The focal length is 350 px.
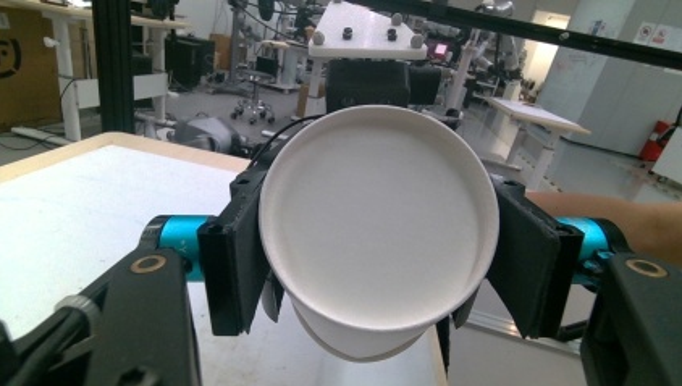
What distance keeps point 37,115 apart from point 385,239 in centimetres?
276.4

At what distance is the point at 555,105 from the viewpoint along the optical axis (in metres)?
4.454

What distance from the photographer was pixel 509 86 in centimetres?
343.4

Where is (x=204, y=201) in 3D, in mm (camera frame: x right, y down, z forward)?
(-182, 11, 467)

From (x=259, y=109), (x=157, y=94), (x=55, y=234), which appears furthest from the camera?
(x=259, y=109)

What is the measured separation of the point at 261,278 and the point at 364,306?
0.089 ft

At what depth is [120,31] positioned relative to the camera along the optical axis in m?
1.140

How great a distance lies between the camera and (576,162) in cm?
433.9

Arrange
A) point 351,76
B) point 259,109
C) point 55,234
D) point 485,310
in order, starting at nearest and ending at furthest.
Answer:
point 351,76 < point 55,234 < point 485,310 < point 259,109

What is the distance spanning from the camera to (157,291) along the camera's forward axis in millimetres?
60

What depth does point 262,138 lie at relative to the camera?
2610 mm

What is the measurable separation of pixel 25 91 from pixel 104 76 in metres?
1.311

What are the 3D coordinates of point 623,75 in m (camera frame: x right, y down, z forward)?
(3.520, -1.474, 4.342)

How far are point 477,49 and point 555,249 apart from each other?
3438 mm

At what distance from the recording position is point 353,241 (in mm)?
83

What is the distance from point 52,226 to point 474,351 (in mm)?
1201

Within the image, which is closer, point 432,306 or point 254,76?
point 432,306

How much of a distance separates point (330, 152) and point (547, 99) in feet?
17.358

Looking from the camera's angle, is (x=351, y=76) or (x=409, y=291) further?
(x=351, y=76)

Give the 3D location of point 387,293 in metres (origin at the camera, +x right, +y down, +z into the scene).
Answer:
(0.010, 0.023, 0.079)

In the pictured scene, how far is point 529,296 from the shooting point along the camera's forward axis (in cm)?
7.9

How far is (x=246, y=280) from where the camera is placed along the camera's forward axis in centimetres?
7.8
